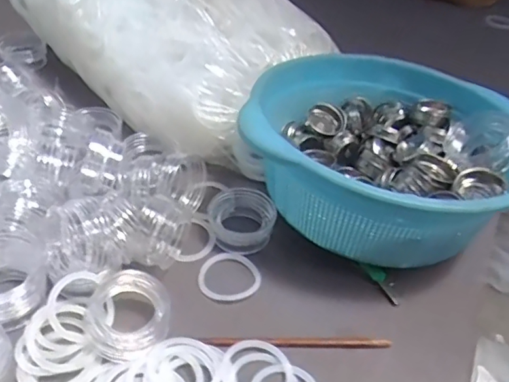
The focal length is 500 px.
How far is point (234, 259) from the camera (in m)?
0.470
